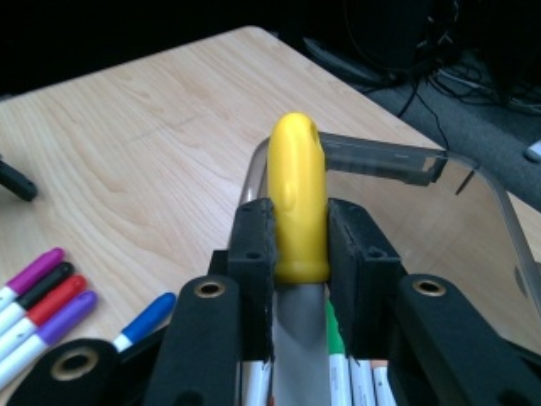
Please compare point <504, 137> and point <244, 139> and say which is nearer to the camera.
Point <244, 139> is nearer the lens.
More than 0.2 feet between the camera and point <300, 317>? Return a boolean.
True
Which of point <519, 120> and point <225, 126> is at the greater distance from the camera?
Point <519, 120> lies farther out.
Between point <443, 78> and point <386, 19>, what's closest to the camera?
Point <386, 19> is nearer the lens.
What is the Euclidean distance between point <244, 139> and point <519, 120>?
approx 5.4 feet
